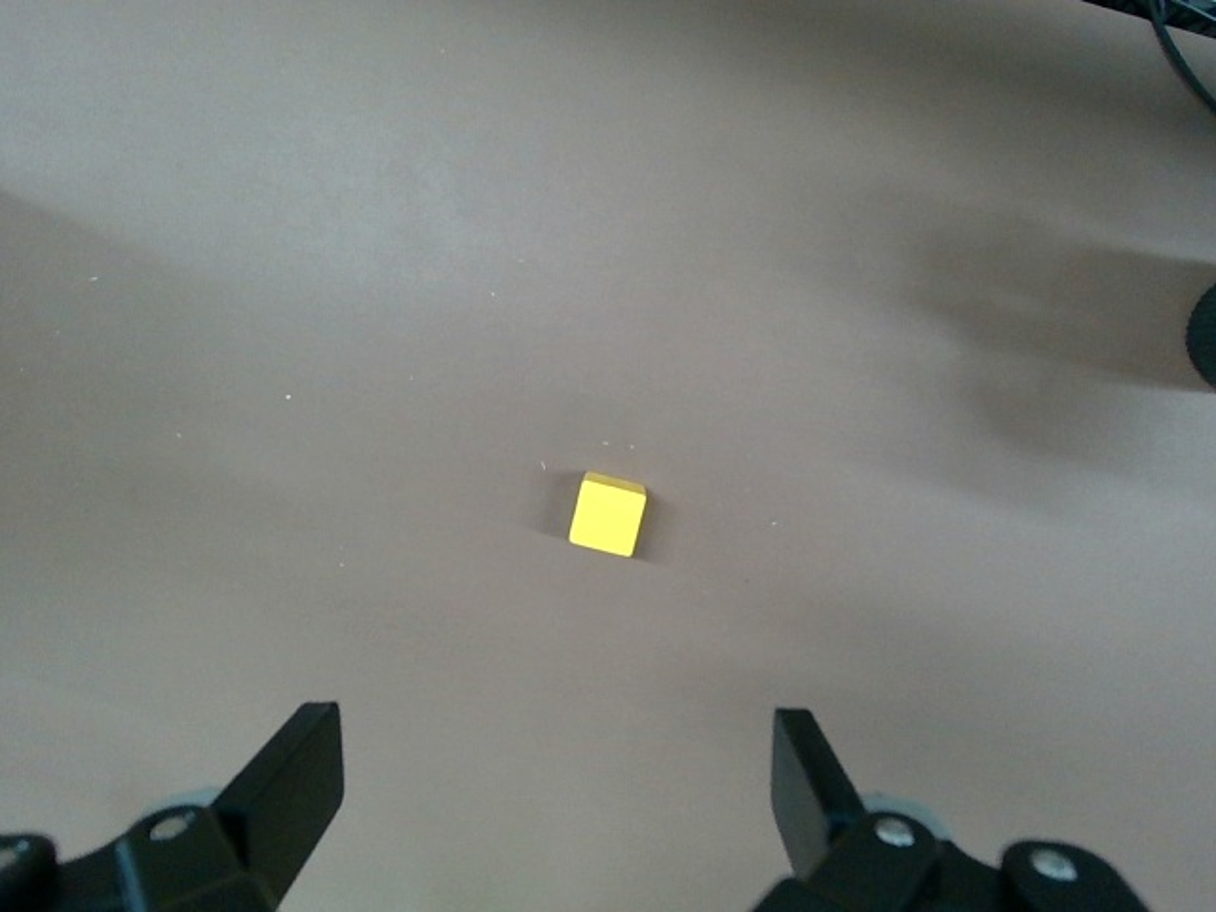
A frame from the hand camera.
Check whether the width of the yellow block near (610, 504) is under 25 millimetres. No
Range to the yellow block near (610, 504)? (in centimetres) 55.4 centimetres
